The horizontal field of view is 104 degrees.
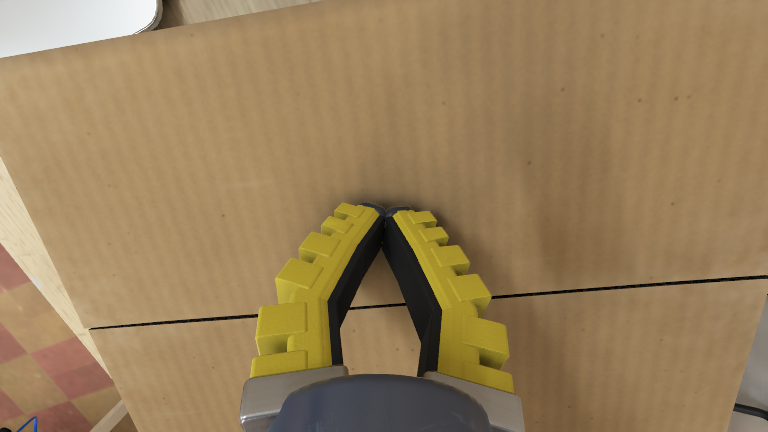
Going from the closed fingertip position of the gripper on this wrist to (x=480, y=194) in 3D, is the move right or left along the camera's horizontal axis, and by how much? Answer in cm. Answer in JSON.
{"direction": "right", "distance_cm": 4.2}

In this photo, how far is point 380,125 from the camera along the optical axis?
12.5 cm

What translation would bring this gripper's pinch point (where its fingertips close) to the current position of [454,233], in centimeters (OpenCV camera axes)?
(3.2, -0.4, 1.5)

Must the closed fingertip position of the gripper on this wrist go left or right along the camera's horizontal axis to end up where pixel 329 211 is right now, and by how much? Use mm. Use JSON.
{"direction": "left", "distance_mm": 24}

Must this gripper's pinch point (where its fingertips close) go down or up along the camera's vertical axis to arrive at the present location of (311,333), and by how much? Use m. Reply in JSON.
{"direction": "down", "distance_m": 0.017}

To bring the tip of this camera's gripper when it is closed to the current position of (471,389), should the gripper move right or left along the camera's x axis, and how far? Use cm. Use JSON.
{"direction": "right", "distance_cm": 2.0}

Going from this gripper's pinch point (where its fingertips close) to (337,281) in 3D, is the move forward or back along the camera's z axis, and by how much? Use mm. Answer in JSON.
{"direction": "back", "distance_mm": 29}

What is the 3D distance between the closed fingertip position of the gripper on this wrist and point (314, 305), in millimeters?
45

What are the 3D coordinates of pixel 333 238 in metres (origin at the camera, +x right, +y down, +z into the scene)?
(-0.017, 0.008, 0.105)

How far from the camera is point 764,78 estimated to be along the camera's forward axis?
11.3 cm

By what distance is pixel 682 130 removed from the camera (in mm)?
120

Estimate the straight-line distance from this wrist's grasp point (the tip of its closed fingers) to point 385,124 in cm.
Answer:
5.0

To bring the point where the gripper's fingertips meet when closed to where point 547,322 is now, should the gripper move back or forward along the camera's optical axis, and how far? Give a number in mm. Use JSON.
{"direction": "forward", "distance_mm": 27}

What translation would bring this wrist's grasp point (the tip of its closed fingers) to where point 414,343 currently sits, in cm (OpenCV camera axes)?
(1.6, 5.4, 3.5)

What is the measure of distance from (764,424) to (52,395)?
259.9 centimetres

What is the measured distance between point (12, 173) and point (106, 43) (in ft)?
0.27

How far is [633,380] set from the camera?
0.16m

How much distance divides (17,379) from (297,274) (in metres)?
2.55

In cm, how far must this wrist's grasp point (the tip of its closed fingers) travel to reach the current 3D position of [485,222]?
4.8

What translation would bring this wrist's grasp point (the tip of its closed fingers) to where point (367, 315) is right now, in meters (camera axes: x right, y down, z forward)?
(-0.008, 0.038, 0.032)
